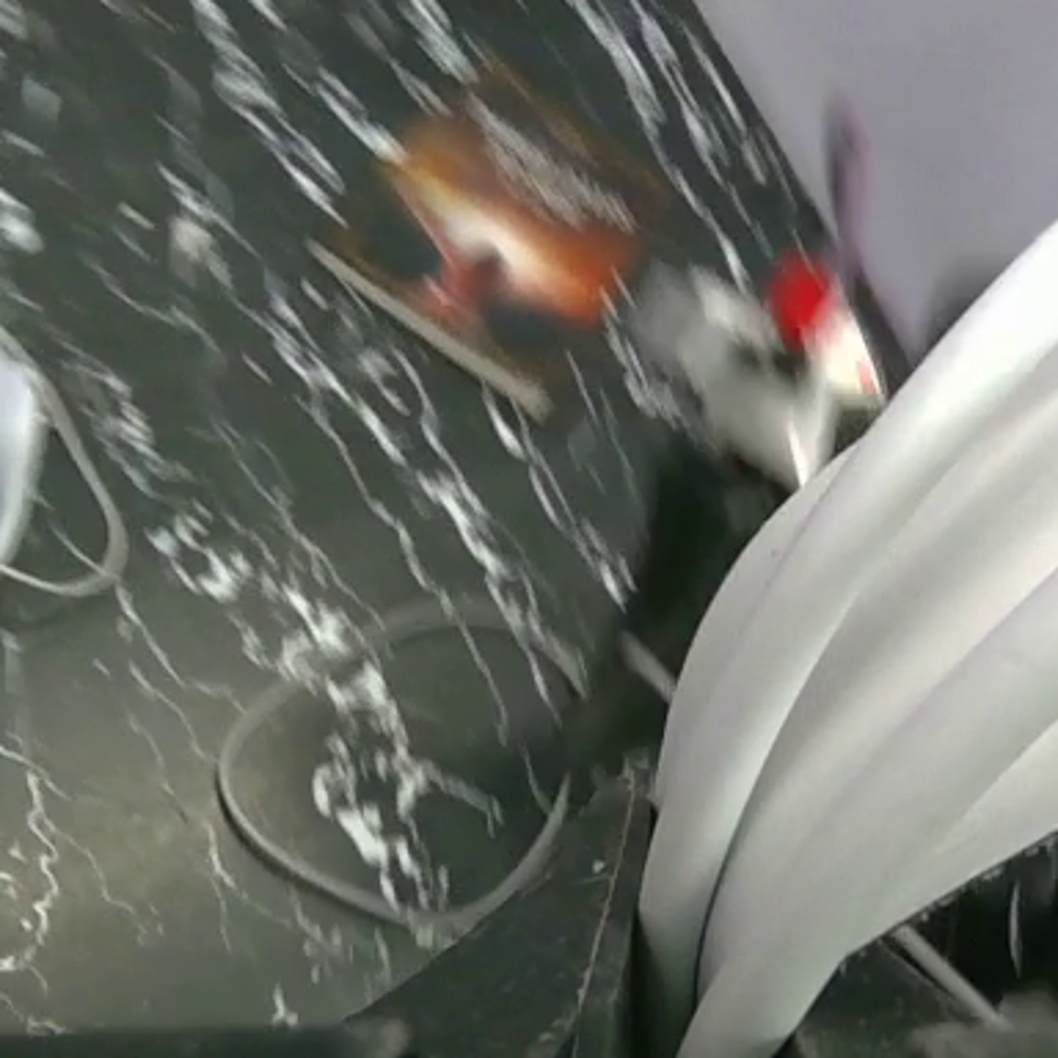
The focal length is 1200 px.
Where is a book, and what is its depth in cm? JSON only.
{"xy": [489, 238], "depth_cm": 69.5}
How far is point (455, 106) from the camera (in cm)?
72.1
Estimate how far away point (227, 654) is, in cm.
54.1
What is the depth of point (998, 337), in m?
0.089
